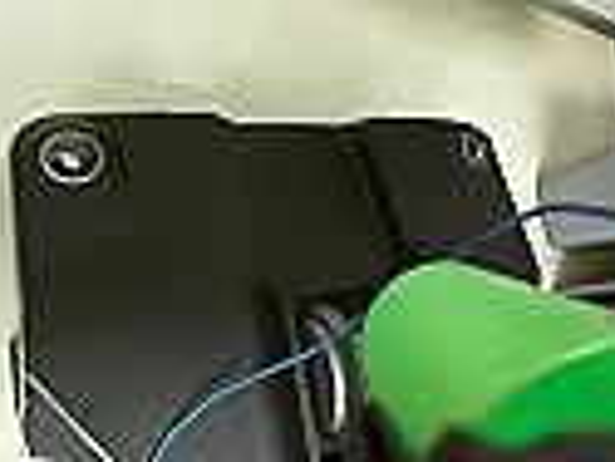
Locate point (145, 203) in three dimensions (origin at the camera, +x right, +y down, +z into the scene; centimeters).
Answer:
(-15.9, -2.7, 43.8)

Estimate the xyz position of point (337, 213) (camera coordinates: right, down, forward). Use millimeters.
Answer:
(37, -22, 570)

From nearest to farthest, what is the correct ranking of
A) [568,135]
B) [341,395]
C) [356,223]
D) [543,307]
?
[543,307], [341,395], [356,223], [568,135]

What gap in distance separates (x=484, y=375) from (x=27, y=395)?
36.9cm

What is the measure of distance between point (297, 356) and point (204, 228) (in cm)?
16.1

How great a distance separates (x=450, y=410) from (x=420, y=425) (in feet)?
0.042

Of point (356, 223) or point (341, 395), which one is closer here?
point (341, 395)

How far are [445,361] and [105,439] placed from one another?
33.1cm

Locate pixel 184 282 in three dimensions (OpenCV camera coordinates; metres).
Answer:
(-0.117, 0.049, 0.426)

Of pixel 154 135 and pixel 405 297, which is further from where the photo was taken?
pixel 154 135

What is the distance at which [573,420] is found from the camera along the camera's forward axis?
191 millimetres

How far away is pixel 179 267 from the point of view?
42.9cm

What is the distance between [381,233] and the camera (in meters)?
0.579

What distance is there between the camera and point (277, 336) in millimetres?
417

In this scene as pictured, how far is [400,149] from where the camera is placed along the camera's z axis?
0.608 metres

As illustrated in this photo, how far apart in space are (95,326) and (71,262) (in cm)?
6.2

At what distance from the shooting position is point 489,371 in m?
0.135

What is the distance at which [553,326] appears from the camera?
5.57 inches

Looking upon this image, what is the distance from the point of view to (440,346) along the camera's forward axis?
15.5 centimetres

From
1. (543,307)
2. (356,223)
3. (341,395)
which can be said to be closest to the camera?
(543,307)

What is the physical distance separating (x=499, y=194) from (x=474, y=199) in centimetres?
5.4

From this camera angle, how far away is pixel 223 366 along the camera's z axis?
413 millimetres

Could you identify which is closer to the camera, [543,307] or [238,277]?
[543,307]
